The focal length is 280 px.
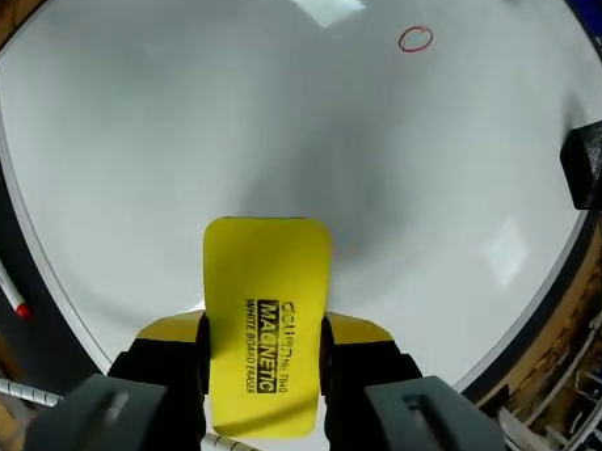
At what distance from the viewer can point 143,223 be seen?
0.521 feet

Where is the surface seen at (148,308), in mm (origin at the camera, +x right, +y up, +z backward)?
(-101, -60, -162)

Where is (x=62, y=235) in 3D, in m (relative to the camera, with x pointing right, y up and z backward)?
(-0.180, -0.013, -0.153)

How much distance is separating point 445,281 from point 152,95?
24.4 cm

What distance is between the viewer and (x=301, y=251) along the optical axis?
0.097 metres

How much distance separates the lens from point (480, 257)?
18.0 centimetres

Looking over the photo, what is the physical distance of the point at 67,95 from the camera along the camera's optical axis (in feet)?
0.481

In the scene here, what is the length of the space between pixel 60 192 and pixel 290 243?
18.8cm

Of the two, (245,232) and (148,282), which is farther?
(148,282)

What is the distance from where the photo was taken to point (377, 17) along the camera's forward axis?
6.52 inches

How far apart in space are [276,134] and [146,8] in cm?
16.5

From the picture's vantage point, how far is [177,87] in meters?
0.156

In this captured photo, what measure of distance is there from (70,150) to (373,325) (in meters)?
0.227

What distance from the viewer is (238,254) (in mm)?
93

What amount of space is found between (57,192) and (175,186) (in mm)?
108

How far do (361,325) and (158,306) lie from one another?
0.136 m

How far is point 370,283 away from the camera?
173 mm

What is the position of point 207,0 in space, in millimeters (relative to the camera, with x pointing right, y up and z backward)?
(-68, 175, -154)

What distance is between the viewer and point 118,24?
147mm

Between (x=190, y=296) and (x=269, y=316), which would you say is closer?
(x=269, y=316)
